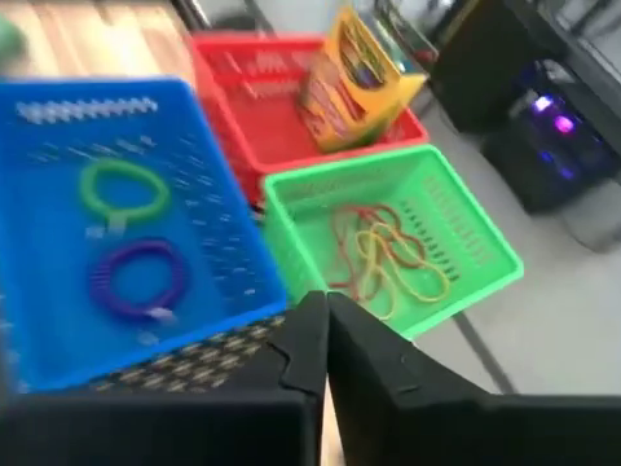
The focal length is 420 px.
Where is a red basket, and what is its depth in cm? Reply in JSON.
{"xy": [251, 66], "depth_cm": 31.1}
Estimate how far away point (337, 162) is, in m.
0.26
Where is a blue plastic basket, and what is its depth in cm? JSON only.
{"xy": [44, 127], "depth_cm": 22.6}
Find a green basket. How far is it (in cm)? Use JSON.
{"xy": [404, 179], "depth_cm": 32.5}
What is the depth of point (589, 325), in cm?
191.2
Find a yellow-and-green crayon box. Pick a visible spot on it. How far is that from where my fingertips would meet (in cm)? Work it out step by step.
Where the fingertips would meet: pixel (333, 306), depth ≈ 10.9 cm
Yellow-and-green crayon box: pixel (364, 83), depth ≈ 28.9 cm
Ahead = object depth - fingertip depth = 28.9 - 10.9 = 18.0 cm
Right of the fingertips ≈ 3.9 cm
Down from the fingertips ≈ -12.4 cm
Total distance = √(ahead² + right² + down²) = √(18.0² + 3.9² + (-12.4)²) = 22.2 cm
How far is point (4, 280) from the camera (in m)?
0.16
